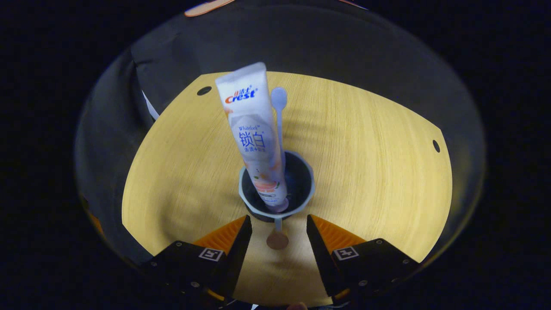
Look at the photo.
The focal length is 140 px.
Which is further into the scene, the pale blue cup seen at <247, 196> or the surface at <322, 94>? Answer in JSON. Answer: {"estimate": "surface at <322, 94>"}
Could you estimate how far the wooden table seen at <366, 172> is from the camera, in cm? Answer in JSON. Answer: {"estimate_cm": 21.1}
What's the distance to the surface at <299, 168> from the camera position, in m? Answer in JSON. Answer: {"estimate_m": 0.145}
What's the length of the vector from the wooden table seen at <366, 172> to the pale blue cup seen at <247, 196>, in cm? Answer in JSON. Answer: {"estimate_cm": 20.8}
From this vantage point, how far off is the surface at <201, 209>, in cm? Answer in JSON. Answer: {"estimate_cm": 20.2}
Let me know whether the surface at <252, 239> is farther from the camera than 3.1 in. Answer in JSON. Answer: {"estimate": true}
